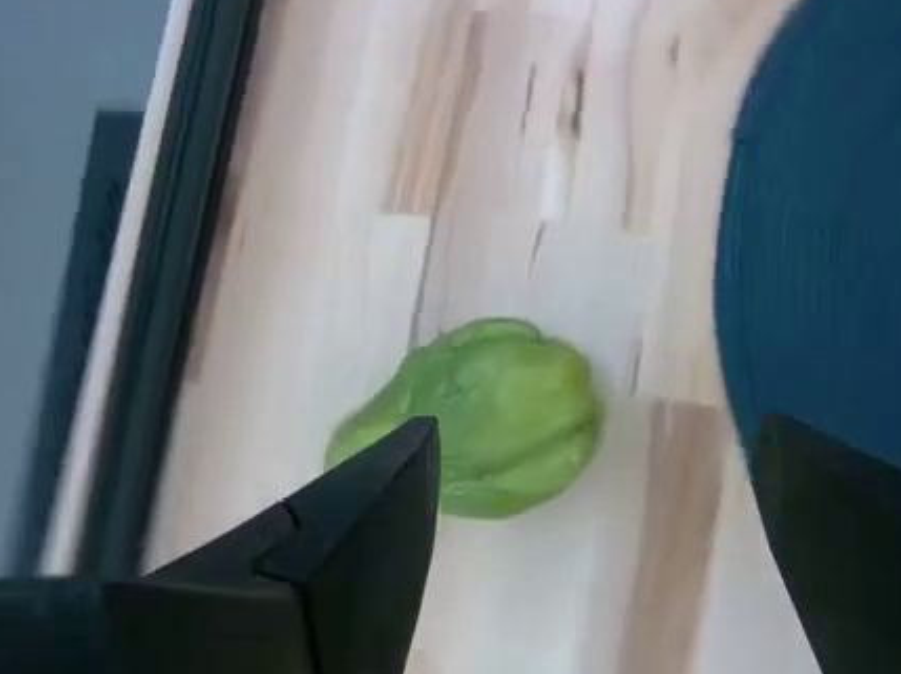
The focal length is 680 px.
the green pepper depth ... 0.22 meters
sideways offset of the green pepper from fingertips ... 0.03 meters to the left
